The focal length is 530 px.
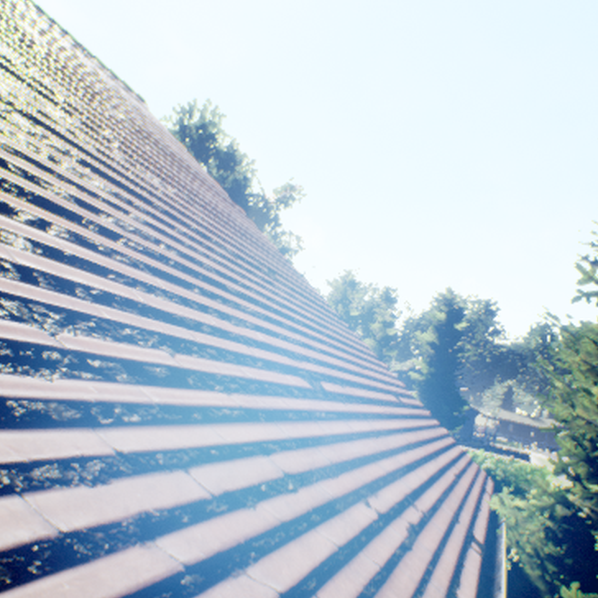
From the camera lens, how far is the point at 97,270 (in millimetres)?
2380

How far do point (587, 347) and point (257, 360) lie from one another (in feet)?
18.0

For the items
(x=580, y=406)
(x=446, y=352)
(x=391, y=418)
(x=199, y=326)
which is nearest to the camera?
(x=199, y=326)

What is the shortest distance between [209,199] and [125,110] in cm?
127

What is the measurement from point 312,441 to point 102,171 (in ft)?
7.25

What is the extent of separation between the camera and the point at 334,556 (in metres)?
2.21

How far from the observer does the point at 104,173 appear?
3.54m

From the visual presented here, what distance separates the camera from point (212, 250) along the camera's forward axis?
449 cm

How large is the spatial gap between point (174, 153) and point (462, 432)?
71662 mm

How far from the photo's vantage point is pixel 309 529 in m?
2.21

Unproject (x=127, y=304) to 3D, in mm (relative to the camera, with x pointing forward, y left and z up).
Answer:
(2367, 760, -31)

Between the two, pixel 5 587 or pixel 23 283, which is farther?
pixel 23 283

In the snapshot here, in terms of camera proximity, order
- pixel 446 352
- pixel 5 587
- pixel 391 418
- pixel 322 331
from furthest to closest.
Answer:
pixel 446 352 → pixel 322 331 → pixel 391 418 → pixel 5 587

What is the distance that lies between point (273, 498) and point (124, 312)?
1.01 m

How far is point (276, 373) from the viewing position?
3439 millimetres

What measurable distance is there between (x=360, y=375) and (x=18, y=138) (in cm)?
428

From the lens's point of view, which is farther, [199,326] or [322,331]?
[322,331]

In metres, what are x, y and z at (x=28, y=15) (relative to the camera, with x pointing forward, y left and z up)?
(5.29, 2.60, 2.72)

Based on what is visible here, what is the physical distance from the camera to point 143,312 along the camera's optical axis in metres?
2.45

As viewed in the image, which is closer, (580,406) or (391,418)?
(391,418)

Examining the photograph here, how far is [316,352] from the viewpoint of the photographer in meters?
4.95

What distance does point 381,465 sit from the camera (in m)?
3.92

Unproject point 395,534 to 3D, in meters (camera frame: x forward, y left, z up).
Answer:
(3.04, -0.57, -1.40)
